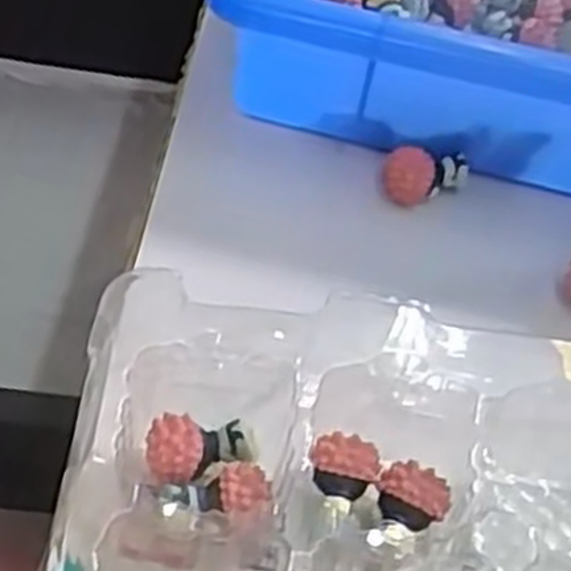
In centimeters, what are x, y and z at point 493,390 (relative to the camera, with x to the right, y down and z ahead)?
(6.3, 3.2, 30.8)

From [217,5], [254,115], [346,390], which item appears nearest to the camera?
[346,390]

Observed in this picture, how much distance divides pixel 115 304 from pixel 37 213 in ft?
1.597

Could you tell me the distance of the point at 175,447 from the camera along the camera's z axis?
268mm

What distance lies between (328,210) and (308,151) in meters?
0.033

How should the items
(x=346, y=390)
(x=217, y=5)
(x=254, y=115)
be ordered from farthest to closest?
(x=254, y=115) → (x=217, y=5) → (x=346, y=390)

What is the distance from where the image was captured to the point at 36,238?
0.725 m

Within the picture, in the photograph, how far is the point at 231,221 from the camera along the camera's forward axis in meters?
0.352

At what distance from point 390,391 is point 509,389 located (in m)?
0.036

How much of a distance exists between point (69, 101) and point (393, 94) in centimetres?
51.6

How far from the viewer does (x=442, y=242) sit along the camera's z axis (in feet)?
1.186

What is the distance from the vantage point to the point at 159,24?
77.7 cm

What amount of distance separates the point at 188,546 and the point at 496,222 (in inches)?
6.81

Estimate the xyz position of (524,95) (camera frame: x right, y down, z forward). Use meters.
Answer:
(0.078, -0.062, 0.338)

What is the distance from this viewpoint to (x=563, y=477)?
298 mm

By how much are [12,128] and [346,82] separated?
452mm

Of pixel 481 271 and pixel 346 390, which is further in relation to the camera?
pixel 481 271

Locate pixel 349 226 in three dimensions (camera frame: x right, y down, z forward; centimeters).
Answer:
(2.2, -2.0, 35.7)

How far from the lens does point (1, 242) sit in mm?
727

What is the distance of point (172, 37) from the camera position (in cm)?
78.5

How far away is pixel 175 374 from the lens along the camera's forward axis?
307 millimetres

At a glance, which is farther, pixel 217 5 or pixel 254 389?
pixel 217 5

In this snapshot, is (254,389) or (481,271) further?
(481,271)
